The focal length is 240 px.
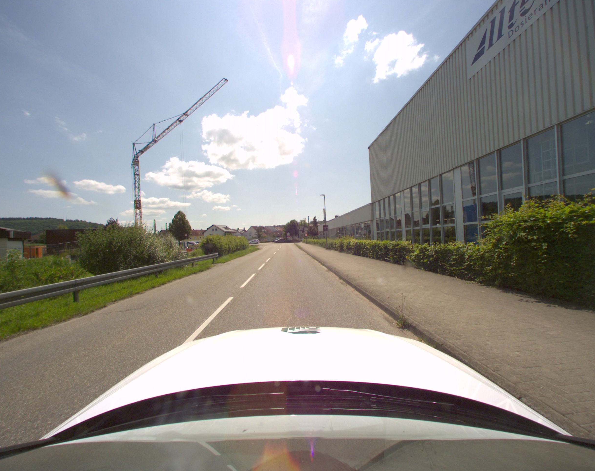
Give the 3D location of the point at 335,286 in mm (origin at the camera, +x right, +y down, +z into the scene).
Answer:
(1181, 1571, 7381)

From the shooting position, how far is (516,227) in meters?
4.88

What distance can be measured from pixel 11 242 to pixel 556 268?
151 ft

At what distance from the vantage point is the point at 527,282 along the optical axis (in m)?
4.76

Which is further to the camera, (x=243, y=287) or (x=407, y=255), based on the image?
(x=407, y=255)

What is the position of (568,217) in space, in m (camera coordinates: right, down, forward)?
(4.70, -0.30, 4.10)

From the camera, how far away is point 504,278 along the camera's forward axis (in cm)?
533

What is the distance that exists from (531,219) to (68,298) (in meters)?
11.8

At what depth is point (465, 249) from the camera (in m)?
6.56

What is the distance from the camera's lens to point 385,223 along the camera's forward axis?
1872 cm

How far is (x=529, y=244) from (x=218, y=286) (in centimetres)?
817

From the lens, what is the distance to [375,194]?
2035cm

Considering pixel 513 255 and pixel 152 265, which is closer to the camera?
pixel 513 255

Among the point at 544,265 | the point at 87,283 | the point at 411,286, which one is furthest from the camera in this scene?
the point at 87,283

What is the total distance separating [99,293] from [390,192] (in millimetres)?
17272

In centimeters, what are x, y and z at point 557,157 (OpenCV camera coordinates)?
(738, -219, 671)

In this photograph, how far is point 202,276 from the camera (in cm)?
1090

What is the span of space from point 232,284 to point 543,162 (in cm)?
1095

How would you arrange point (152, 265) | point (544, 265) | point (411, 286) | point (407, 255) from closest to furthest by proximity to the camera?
point (544, 265)
point (411, 286)
point (407, 255)
point (152, 265)

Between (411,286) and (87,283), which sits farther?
(87,283)

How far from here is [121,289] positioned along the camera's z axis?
800cm

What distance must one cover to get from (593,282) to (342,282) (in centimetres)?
538

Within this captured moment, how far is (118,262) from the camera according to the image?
31.5ft
